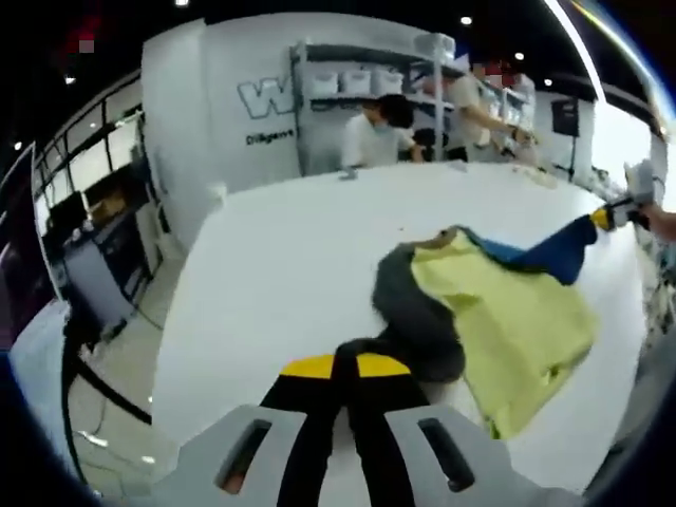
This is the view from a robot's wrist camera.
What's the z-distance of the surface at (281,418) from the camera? 5.5 cm
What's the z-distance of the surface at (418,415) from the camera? 5.5 cm
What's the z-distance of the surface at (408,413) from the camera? 5.7 cm
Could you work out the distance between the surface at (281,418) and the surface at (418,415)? 4.4 cm
